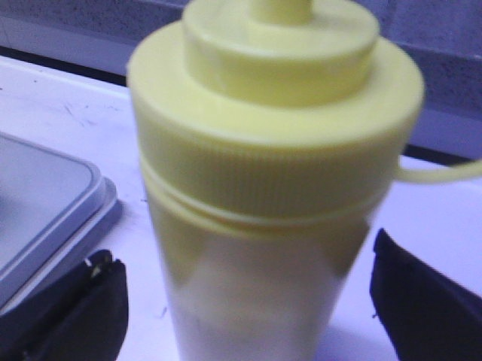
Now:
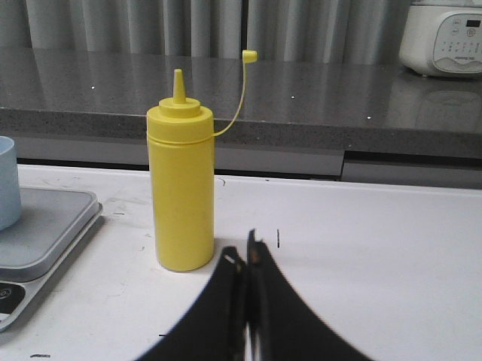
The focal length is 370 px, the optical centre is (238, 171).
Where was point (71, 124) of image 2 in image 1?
[108, 14]
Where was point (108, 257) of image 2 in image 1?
hidden
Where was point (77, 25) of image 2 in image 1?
out of view
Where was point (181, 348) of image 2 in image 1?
on the gripper
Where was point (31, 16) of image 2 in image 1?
out of view
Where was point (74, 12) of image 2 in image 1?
out of view
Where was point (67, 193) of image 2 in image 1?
[57, 159]
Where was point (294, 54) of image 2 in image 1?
out of view
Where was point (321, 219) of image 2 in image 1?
out of view
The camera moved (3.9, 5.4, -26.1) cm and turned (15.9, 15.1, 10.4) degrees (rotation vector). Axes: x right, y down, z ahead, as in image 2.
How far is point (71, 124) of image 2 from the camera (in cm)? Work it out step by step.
Same point in image 1: (108, 14)
Lens distortion: small
Without the rotation = (108, 14) rotated by (-15.9, -15.1, -10.4) degrees = (-21, 148)
Shift in x = -21 - 71 = -92 px
Pixels from centre = -21 - 238 = -259 px
Depth = (focal length * move right - pixels from centre * move ahead) / shift = (370 * 3.9 - (-259) * (-26.1)) / (-92) = (1443 - 6759.9) / (-92) = -5316.9 / (-92) = 57.8 cm
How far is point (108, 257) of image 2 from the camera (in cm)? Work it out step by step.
Same point in image 1: hidden, so can't triangulate
Estimated depth ~ 40.6 cm
